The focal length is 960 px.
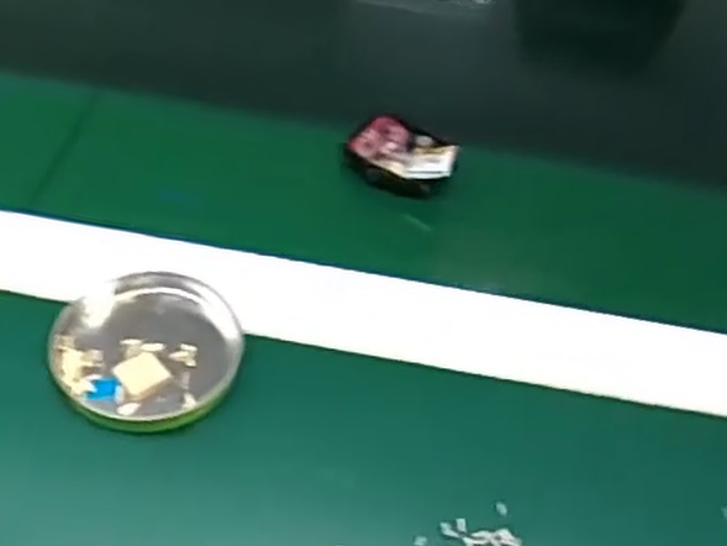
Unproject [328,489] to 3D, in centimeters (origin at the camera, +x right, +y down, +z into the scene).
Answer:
(-1.2, 7.4, 32.6)

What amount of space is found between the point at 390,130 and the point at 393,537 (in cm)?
20.5

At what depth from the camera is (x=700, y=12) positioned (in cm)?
101.0

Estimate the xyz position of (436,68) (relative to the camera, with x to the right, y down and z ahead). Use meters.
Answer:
(0.096, -0.269, 1.267)

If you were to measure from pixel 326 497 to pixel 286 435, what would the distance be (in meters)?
0.028

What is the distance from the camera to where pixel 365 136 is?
1.456 ft

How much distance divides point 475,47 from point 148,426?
96.6 cm

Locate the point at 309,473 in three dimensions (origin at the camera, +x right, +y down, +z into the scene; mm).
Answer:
(-19, 69, 330)

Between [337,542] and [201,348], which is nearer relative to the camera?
[337,542]

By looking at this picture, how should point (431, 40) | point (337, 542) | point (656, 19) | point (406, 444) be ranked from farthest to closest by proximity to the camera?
point (431, 40)
point (656, 19)
point (406, 444)
point (337, 542)

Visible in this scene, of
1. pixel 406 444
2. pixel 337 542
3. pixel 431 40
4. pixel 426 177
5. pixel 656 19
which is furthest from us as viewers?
pixel 431 40

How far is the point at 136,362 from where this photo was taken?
0.349m

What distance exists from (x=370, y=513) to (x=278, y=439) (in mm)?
43

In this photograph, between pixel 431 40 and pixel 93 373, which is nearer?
pixel 93 373

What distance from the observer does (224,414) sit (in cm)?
34.4

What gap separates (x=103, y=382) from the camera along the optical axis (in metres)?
0.342

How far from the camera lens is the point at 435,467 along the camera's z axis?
0.335 meters

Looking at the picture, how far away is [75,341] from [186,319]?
4.2 centimetres

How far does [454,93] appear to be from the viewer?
4.155 feet

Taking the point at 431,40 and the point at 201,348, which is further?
the point at 431,40

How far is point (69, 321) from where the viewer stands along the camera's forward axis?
351mm

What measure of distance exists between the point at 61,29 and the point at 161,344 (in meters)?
2.182

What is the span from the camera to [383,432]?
1.132 feet
